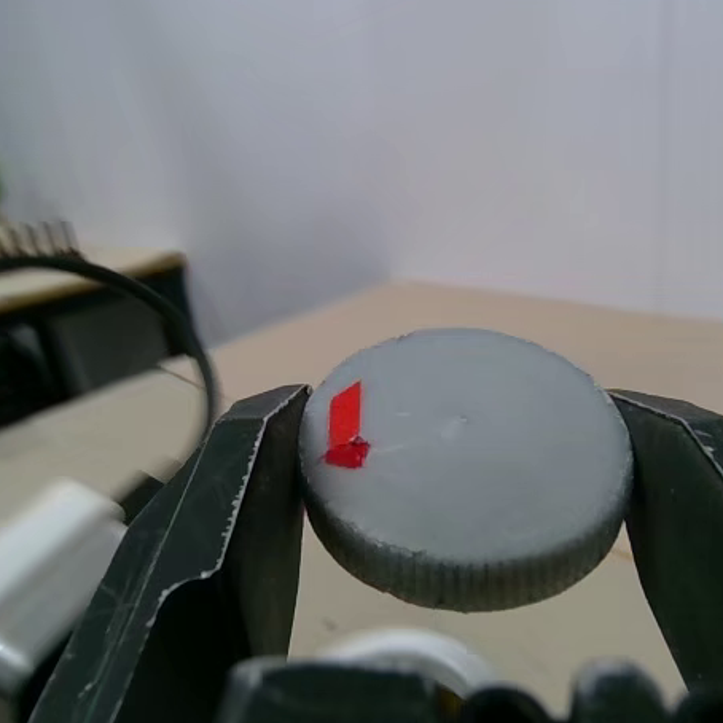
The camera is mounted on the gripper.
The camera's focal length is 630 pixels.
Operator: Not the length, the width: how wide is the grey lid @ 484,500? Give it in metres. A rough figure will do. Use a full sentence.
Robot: The span of the grey lid @ 484,500 from edge to edge is 0.04 metres.
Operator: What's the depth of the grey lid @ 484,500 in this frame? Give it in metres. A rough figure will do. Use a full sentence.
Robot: In camera coordinates, the grey lid @ 484,500 has a depth of 0.08 metres.
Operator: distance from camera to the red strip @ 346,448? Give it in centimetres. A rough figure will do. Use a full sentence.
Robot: In this image, the depth of the red strip @ 346,448 is roughly 9 centimetres.
